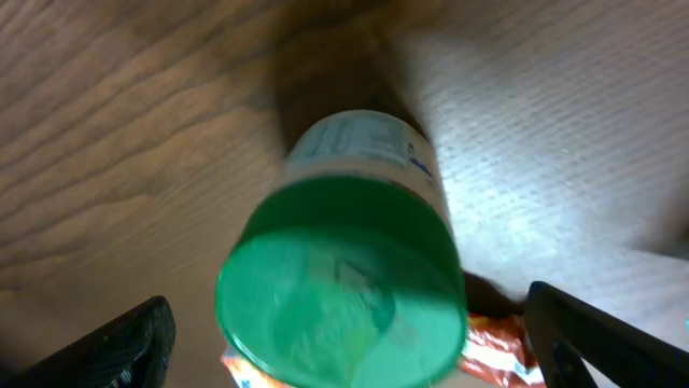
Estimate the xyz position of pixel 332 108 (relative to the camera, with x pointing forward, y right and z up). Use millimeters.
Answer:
(148, -4, 36)

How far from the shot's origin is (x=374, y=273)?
0.261ft

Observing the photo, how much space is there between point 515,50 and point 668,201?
95 mm

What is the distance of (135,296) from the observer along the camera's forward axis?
0.23 meters

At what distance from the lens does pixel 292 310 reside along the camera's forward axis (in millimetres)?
87

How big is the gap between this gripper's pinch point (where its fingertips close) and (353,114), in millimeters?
78

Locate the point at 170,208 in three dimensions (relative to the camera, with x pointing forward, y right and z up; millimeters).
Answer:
(189, -93, -9)

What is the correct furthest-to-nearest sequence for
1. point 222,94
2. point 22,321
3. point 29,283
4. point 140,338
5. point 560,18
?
1. point 22,321
2. point 29,283
3. point 222,94
4. point 560,18
5. point 140,338

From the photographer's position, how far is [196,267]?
0.21 m

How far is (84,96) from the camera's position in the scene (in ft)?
0.54

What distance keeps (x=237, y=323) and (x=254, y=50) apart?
105 mm

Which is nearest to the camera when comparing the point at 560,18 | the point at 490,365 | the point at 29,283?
the point at 560,18

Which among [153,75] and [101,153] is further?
[101,153]

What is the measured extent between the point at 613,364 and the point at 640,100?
11.0 cm

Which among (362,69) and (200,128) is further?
(200,128)

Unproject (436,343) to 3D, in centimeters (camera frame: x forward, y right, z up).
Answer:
(8.7, 2.4, -3.8)

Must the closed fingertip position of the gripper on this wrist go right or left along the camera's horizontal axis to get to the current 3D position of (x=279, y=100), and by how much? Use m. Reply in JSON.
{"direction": "left", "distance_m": 0.026}

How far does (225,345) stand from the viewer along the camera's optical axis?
9.56 inches

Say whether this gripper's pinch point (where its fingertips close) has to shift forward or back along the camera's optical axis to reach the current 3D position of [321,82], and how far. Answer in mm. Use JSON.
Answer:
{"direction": "forward", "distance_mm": 49}

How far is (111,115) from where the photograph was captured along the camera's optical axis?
167 mm

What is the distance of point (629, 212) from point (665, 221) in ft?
0.05

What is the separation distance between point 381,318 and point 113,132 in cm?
16.1

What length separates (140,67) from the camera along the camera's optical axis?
0.15m

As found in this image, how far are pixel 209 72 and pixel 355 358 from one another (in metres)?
0.13

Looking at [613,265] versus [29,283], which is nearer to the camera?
[613,265]

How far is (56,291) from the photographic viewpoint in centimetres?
24.2

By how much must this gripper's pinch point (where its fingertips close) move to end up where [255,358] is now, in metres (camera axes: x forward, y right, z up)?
(0.001, -0.023, -0.011)
